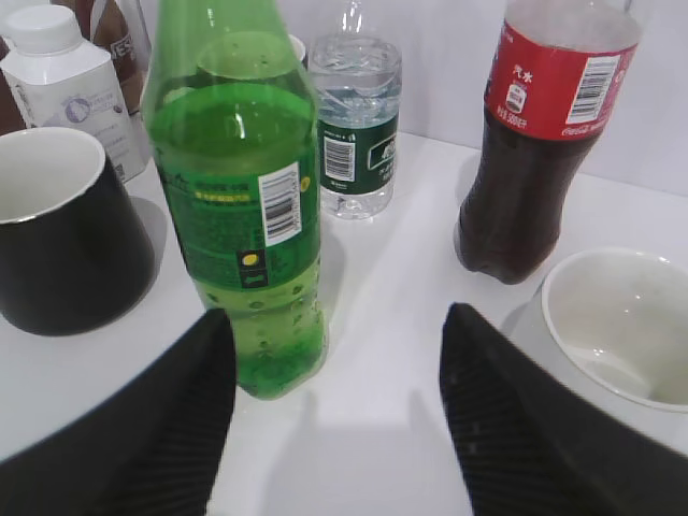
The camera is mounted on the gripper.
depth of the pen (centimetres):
Not in view.
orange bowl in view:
No.
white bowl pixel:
column 624, row 321
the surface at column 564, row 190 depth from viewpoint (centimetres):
28.8
